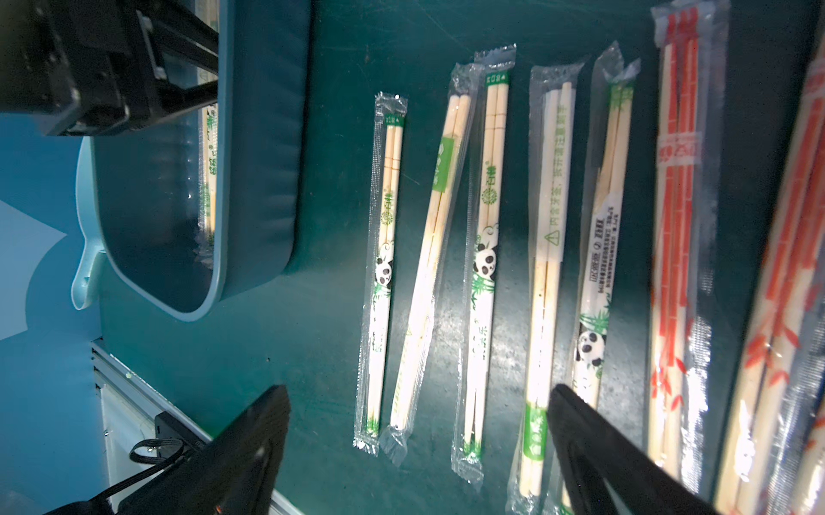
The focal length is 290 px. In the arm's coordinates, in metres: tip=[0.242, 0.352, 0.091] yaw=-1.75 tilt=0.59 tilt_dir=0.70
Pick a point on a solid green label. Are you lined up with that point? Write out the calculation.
Solid green label: pixel (445, 149)
Where the gripper would land: (476, 330)
Gap right in the image ≈ -0.018 m
Gap up in the image ≈ 0.094 m
Image right, in the arm's axes = (cos(yaw), sin(yaw)) = (cos(-1.75), sin(-1.75)) = (-0.178, -0.984)
Image up, in the arm's axes = (-sin(yaw), cos(yaw)) = (0.984, -0.178)
Move = gap right × image right + gap up × image up = -0.018 × (-0.178, -0.984) + 0.094 × (0.984, -0.178) = (0.096, 0.001) m
Target = tip + move = (0.242, 0.352) + (0.096, 0.001) = (0.338, 0.353) m
Length of the move = √(0.096² + 0.001²) = 0.096 m
Lined up (within 0.02 m)? 0.096 ≥ 0.02, so no
